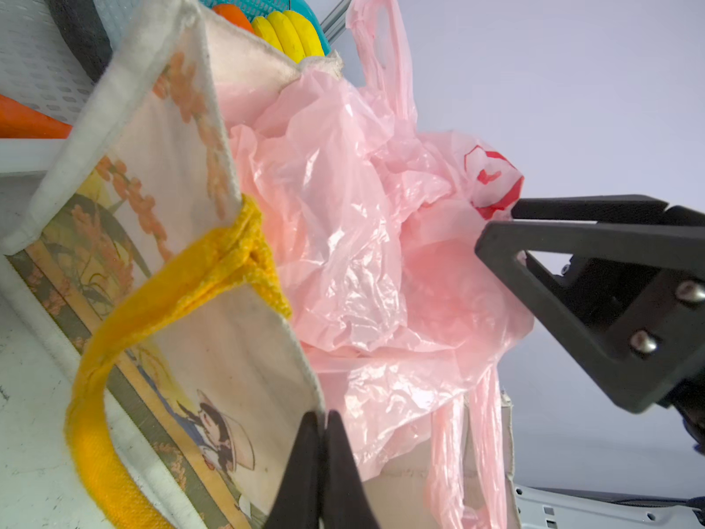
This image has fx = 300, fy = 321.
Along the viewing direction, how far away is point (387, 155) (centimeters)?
14.7 cm from the camera.
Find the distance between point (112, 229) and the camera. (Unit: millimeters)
126 mm, roughly.
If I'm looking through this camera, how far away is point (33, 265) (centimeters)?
The depth is 19.2 cm.
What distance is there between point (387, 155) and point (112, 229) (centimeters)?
Roughly 13.3 cm.
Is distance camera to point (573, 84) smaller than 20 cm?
Nope.
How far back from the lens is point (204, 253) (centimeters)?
7.4 cm from the camera.
